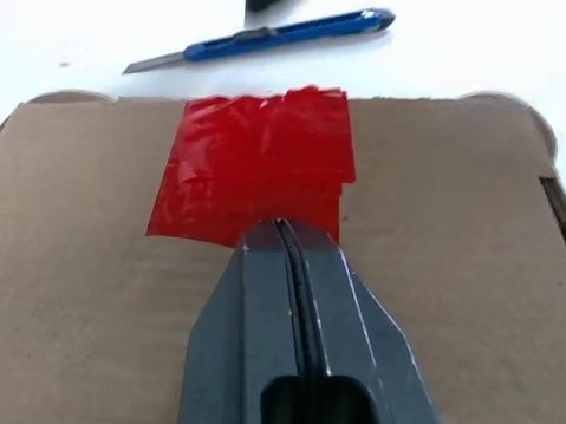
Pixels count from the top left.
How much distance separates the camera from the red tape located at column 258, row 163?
Roughly 0.118 m.

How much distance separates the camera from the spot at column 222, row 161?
Roughly 0.119 m.

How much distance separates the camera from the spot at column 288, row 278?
Roughly 0.070 m.

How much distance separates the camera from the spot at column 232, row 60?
Roughly 0.250 m.

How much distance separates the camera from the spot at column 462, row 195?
Roughly 0.120 m.

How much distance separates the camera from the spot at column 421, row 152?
Roughly 0.128 m.

